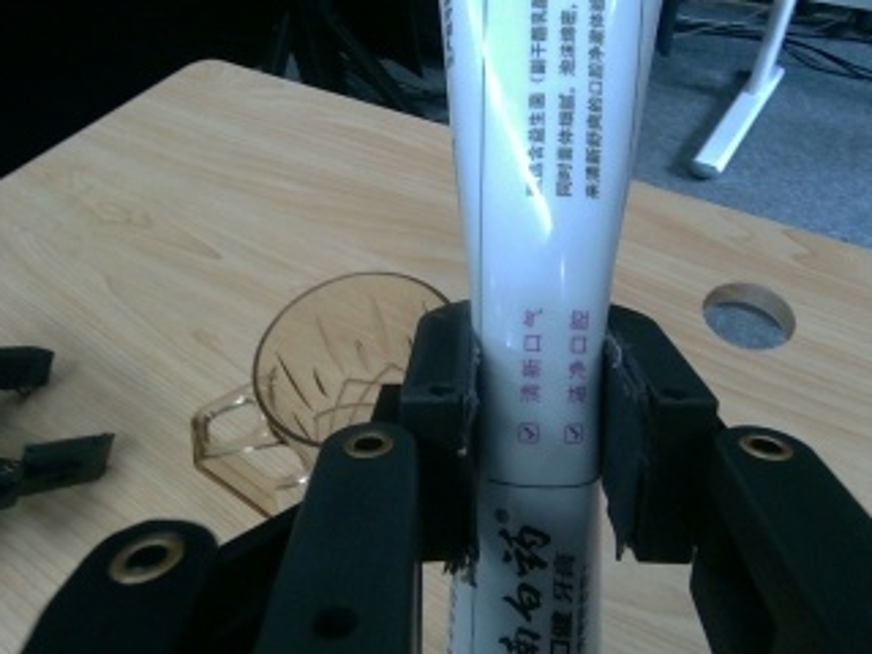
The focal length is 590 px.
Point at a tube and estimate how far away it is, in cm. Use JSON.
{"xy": [549, 58], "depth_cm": 7.9}
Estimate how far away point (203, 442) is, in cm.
21.4
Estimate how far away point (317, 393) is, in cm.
26.3
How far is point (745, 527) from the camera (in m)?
0.062
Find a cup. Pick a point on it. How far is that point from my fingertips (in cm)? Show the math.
Where the fingertips would meet: pixel (520, 360), depth ≈ 11.2 cm
Cup: pixel (336, 344), depth ≈ 26.0 cm
Ahead = object depth - fingertip depth = 26.0 - 11.2 = 14.8 cm
Right of the fingertips ≈ -6.9 cm
Down from the fingertips ≈ 0.2 cm
Straight-line distance = sqrt(ahead^2 + right^2 + down^2) = sqrt(14.8^2 + (-6.9)^2 + 0.2^2) = 16.3 cm
